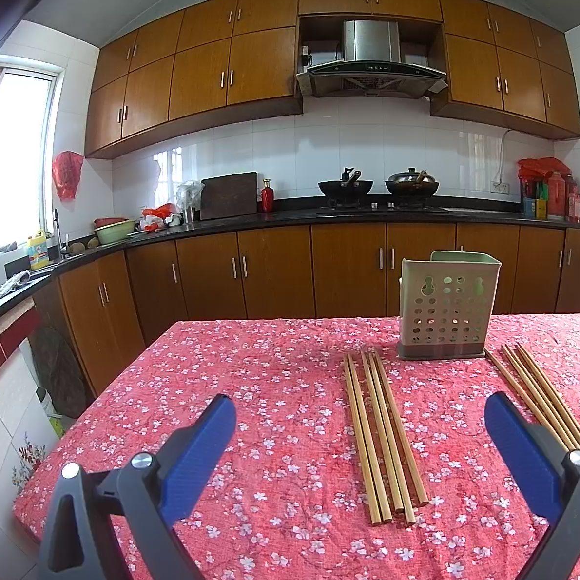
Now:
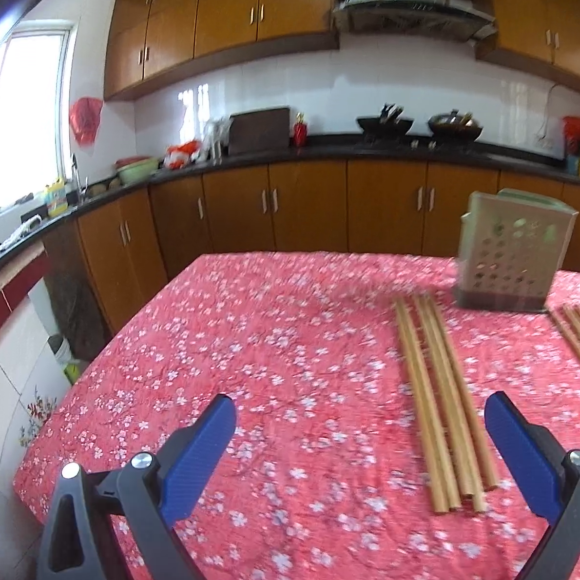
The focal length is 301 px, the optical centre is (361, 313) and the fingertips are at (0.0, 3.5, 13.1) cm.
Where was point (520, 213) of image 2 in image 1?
[447, 271]
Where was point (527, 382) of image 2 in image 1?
[460, 417]
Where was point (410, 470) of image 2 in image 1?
[351, 492]
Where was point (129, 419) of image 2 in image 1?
[121, 458]
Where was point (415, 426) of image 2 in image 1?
[356, 459]
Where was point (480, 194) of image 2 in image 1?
[408, 261]
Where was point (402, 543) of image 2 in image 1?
[345, 548]
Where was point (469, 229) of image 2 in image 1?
[403, 290]
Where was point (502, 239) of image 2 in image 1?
[432, 296]
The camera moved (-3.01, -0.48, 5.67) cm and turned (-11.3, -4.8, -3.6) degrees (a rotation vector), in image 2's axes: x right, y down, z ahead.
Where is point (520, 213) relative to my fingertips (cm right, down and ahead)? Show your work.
In image 1: (447, 271)
Lens distortion: too large to triangulate
Depth ≈ 27.7 cm
Right of the camera ≈ 17.1 cm
Down from the camera ≈ -10.8 cm
Offset = (right, down, depth) - fingertips = (17.1, -10.8, 27.7) - (0.0, 3.5, 13.1) = (17.1, -14.3, 14.6) cm
Between the fingers? no
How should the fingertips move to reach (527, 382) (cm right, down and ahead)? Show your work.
In image 1: (460, 417)
Lens distortion: too large to triangulate
Depth ≈ 24.5 cm
Right of the camera ≈ 15.5 cm
Down from the camera ≈ 6.4 cm
Offset = (right, down, depth) - fingertips = (15.5, 6.4, 24.5) - (0.0, 3.5, 13.1) = (15.5, 2.9, 11.4) cm
Between the fingers? no
